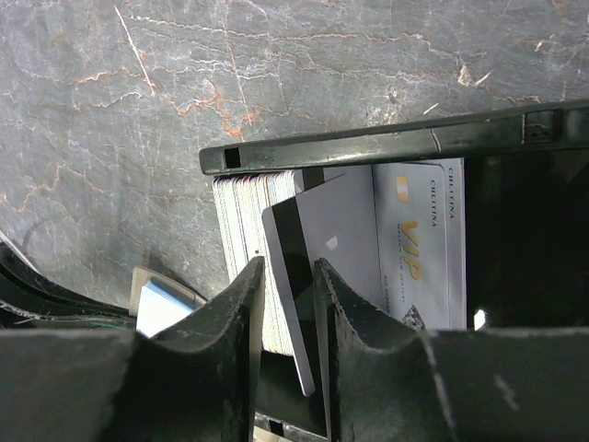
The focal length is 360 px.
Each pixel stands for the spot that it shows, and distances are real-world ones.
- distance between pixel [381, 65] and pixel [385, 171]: 0.052 meters
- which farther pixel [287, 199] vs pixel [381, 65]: pixel [381, 65]
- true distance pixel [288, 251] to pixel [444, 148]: 0.064 meters
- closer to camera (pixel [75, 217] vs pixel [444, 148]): pixel [444, 148]
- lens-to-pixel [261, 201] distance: 0.140 meters
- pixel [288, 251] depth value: 0.132 meters
